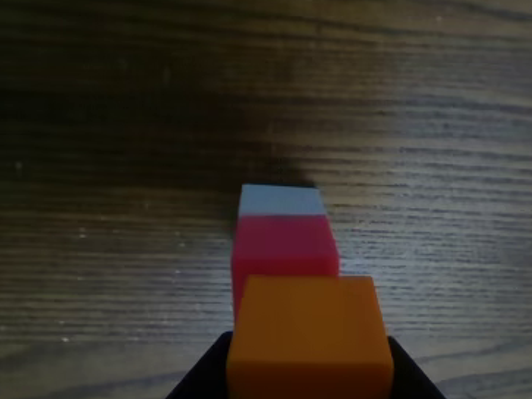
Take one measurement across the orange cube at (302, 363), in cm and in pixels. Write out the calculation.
Actual span ~ 2.6 cm
Opposite edges: (227, 363), (392, 363)
Span in the image = 392 - 227 = 165 px
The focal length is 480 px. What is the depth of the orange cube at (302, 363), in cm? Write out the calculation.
Depth = focal length * actual span / span in the image = 480 * 2.6 / 165 = 7.6 cm
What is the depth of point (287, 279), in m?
0.10
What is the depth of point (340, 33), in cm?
14.8
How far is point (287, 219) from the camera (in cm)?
12.3
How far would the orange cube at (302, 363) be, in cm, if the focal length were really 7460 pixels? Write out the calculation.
Depth = focal length * actual span / span in the image = 7460 * 2.6 / 165 = 117.6 cm
